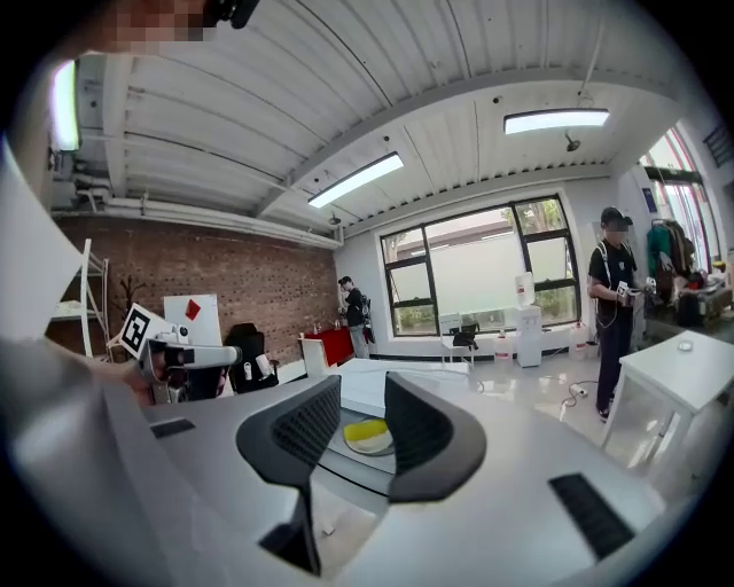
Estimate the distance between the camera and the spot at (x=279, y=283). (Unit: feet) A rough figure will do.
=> 9
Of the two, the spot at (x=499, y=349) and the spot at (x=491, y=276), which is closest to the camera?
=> spot at (x=499, y=349)
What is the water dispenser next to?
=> The water dispenser is next to the large window.
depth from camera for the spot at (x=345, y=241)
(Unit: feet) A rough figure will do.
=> 13
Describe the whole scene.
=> A fisheye view shows a bright room with a white corrugated ceiling, a brick wall and large windows. Black gripper jaws are in the foreground, and two people in dark clothes stand further back. There are also white tables, a water dispenser and a rack of clothes.
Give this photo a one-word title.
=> Workshop
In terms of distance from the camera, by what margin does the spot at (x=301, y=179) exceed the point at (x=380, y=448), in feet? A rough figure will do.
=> 4
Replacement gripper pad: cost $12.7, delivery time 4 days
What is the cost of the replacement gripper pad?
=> $12.7
